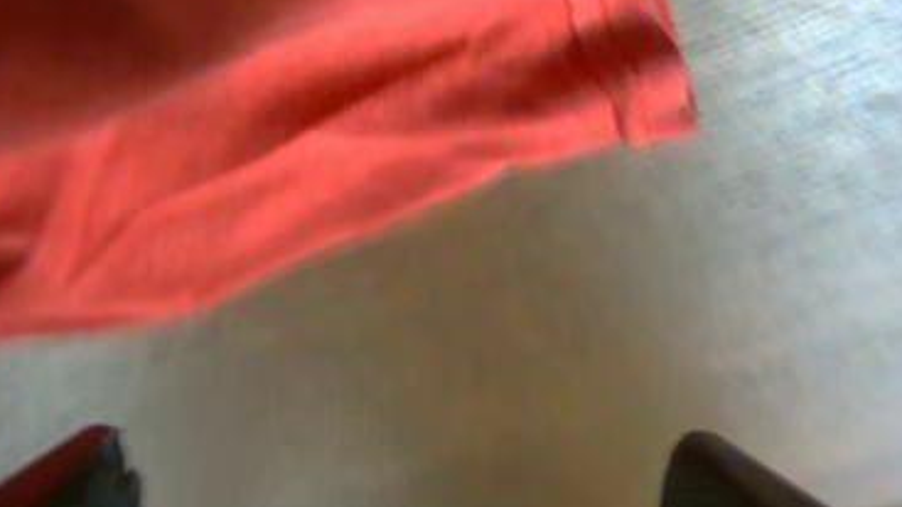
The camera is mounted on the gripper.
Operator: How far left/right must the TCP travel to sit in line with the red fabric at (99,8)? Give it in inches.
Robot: Around 1.4in left.
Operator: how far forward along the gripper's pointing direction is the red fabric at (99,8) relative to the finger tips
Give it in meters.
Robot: About 0.022m along the axis.
